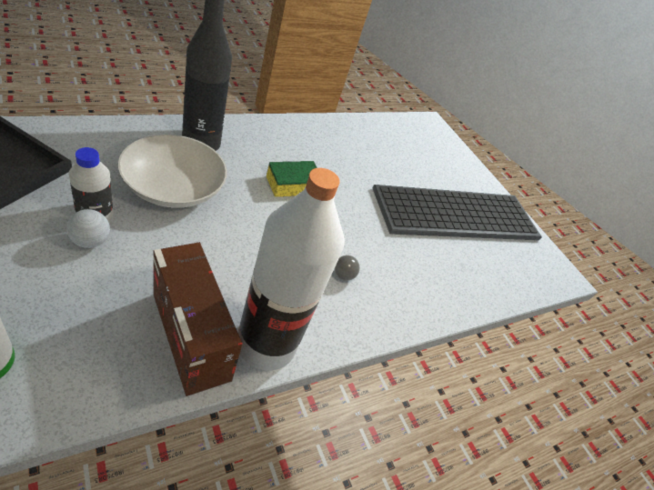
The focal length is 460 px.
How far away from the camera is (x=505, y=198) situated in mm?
1056

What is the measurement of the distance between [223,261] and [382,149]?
1.695ft

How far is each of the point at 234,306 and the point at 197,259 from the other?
0.384 feet

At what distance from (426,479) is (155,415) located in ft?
3.776

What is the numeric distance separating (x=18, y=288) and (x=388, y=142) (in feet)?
2.656

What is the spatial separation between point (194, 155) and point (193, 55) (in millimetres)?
176

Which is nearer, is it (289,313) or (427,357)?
(289,313)

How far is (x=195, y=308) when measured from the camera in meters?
0.554

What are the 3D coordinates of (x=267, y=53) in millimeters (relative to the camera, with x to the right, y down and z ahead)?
(-295, -957, 2324)

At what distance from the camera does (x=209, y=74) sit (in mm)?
783

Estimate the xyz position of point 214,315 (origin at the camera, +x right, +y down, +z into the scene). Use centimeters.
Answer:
(-13.6, 8.4, 55.5)

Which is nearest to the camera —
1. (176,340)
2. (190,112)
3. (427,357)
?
(176,340)

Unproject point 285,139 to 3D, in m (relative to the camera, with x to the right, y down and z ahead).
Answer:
(-0.091, -0.228, 1.006)

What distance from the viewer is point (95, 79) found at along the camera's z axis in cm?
233.5

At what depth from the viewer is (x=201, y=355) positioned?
51.7cm

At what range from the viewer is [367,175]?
1.002 meters

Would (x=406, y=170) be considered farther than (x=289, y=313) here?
Yes

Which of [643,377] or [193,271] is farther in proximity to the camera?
[643,377]

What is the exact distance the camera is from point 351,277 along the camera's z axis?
76.2 cm

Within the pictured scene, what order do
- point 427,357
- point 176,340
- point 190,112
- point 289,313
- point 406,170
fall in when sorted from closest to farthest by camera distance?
point 289,313, point 176,340, point 190,112, point 406,170, point 427,357

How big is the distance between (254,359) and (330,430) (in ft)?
3.124

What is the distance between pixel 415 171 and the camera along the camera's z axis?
1061mm

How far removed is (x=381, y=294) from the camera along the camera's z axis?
786mm
